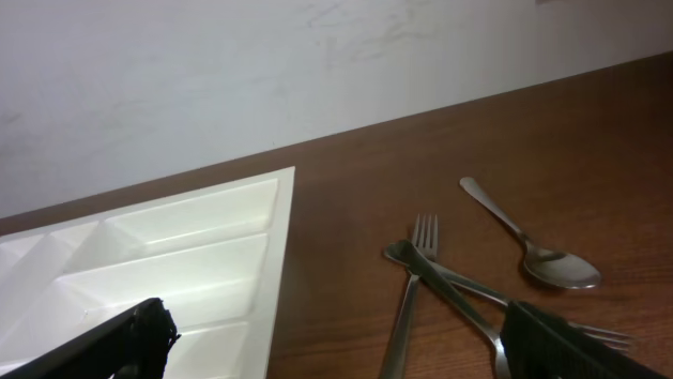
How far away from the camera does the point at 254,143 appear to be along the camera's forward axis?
634 millimetres

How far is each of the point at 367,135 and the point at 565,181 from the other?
11.72 inches

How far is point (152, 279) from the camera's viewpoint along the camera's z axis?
0.369 metres

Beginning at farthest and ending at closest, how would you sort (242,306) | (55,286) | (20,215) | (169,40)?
(20,215) → (169,40) → (55,286) → (242,306)

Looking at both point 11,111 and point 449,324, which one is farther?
point 11,111

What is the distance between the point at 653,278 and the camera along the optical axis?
257 millimetres

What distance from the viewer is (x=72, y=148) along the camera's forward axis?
620 mm

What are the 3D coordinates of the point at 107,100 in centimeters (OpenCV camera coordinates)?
(-38.7, -15.1, 57.9)

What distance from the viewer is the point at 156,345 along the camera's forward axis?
88mm

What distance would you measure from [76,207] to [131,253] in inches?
11.35

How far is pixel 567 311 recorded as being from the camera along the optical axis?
0.827 ft

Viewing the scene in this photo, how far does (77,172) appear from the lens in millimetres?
645

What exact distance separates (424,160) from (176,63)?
1.380 feet

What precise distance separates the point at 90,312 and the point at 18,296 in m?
0.111

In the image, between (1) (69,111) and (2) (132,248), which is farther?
(1) (69,111)

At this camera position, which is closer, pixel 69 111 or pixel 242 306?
pixel 242 306

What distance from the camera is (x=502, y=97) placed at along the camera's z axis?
0.576m

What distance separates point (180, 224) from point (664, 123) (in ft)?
1.988

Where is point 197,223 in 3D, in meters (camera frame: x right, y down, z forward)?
(-0.182, 0.044, 0.452)

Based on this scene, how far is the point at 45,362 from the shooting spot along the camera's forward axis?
60 millimetres

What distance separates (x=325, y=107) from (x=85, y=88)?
0.401m

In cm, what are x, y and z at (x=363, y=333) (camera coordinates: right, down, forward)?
(2.1, 11.5, 27.7)

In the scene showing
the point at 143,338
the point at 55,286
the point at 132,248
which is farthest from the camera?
the point at 132,248
